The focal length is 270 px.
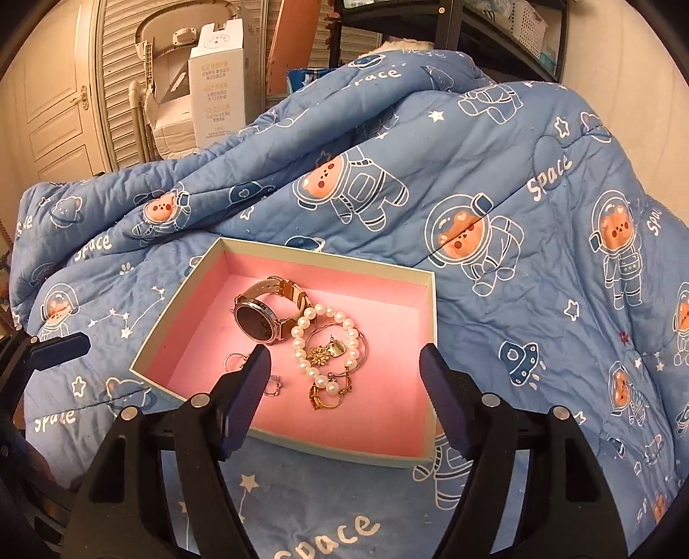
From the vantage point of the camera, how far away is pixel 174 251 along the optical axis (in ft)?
0.864

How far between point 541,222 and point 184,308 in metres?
0.338

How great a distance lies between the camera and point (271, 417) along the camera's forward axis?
0.166m

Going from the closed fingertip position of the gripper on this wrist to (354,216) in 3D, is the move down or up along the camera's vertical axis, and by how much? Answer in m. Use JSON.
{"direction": "up", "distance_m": 0.096}

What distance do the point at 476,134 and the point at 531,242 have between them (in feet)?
0.383

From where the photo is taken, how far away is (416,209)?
0.780ft

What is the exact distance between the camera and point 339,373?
7.65 inches

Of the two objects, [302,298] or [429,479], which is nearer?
[429,479]

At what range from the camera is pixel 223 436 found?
0.061 metres

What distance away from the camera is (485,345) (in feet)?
0.708

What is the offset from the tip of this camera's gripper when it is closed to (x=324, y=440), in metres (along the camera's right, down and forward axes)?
(-0.014, 0.075, 0.028)

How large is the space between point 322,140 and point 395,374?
0.249 m

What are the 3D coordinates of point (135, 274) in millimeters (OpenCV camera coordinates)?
(-237, -4, 233)

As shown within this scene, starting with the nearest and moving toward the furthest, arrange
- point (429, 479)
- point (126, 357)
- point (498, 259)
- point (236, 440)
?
point (236, 440)
point (429, 479)
point (126, 357)
point (498, 259)

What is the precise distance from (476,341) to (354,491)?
16.6 cm

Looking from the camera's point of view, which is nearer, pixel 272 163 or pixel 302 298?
pixel 302 298

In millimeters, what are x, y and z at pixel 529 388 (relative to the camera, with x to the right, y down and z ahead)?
(170, 101, 182)

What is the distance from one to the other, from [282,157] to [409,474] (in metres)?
0.310

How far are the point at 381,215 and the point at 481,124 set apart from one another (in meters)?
0.132

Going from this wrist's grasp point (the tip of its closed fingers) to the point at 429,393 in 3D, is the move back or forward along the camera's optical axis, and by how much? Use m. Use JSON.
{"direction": "back", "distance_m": 0.032}

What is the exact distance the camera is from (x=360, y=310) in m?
0.238

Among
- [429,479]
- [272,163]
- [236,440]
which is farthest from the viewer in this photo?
[272,163]

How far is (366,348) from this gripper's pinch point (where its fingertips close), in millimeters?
86

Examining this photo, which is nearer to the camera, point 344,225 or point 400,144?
point 400,144

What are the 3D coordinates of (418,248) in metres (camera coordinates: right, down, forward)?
(0.072, -0.028, 0.248)

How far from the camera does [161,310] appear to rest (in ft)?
0.692

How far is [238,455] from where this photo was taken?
14.0 centimetres
